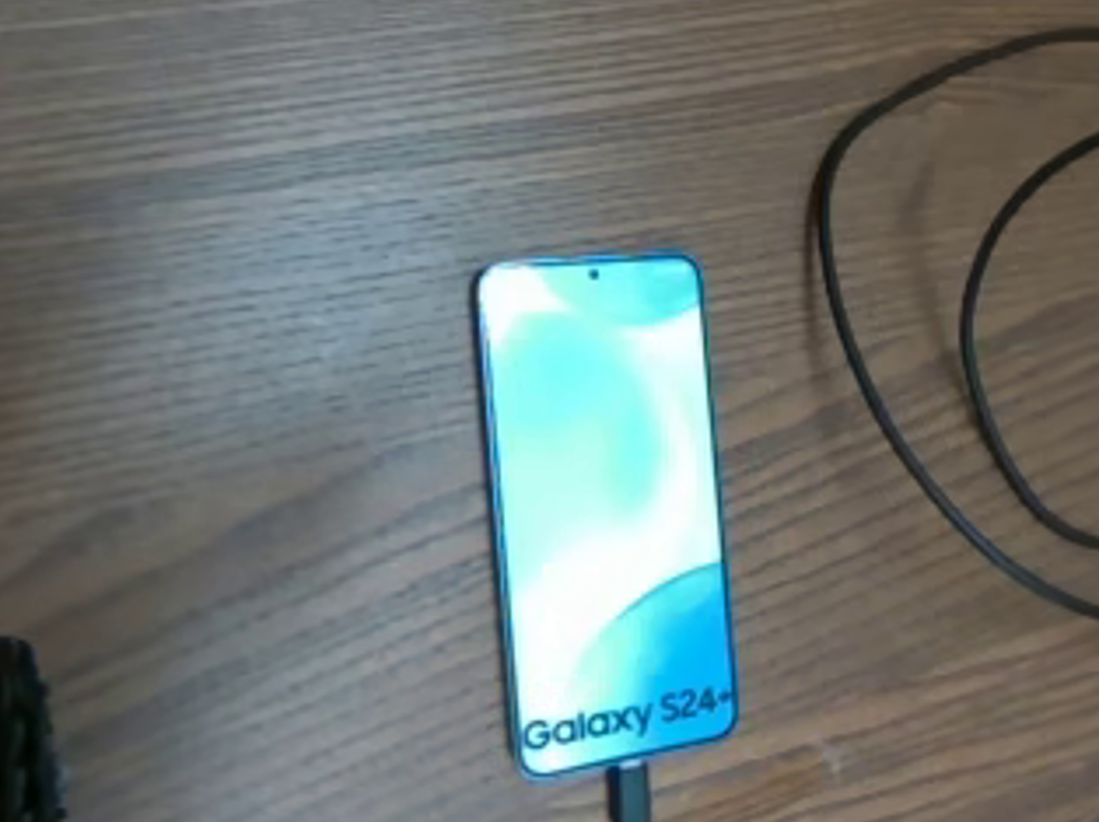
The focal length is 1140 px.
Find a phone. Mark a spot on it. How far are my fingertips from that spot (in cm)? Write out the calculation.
Where the fingertips would meet: pixel (590, 702), depth ≈ 9.5 cm
Phone: pixel (586, 320), depth ≈ 35.9 cm
Ahead = object depth - fingertip depth = 35.9 - 9.5 = 26.4 cm
Right of the fingertips ≈ -0.4 cm
Down from the fingertips ≈ -2.7 cm
Straight-line distance = √(ahead² + right² + down²) = √(26.4² + (-0.4)² + (-2.7)²) = 26.5 cm
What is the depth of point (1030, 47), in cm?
43.9
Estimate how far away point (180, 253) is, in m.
0.326
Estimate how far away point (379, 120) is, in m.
0.348
